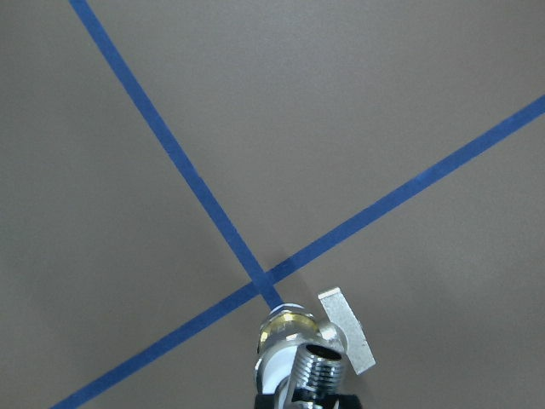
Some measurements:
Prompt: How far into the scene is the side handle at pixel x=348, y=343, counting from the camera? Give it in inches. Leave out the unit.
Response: 8.1

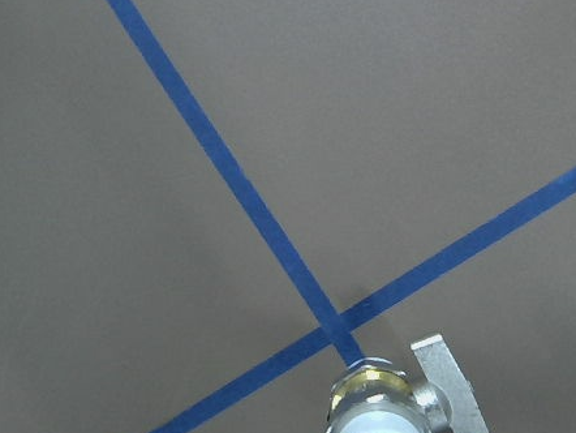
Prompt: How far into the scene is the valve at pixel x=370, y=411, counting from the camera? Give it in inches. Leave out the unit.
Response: 8.2

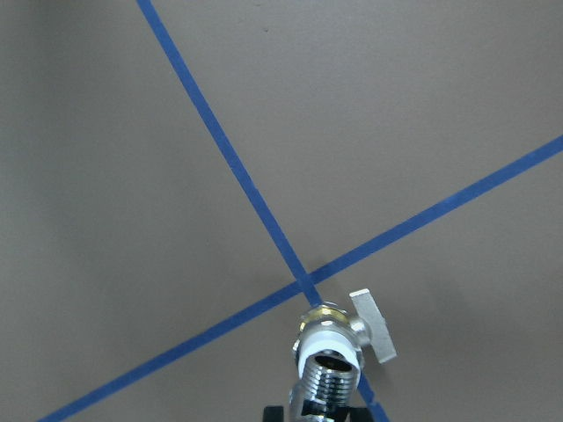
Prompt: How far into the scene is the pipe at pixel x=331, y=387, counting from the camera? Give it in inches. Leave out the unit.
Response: 7.6

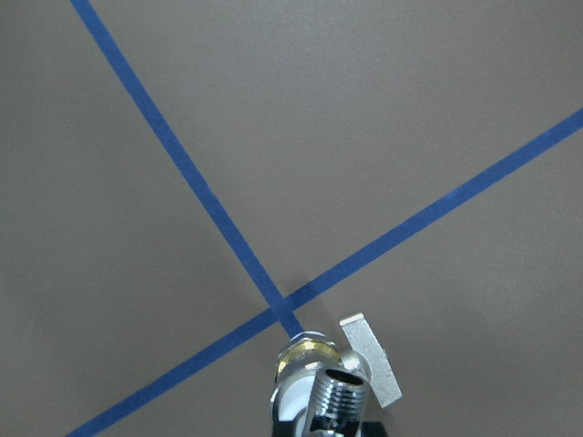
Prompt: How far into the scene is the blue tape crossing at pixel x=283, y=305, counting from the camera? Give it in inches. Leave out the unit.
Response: 10.3

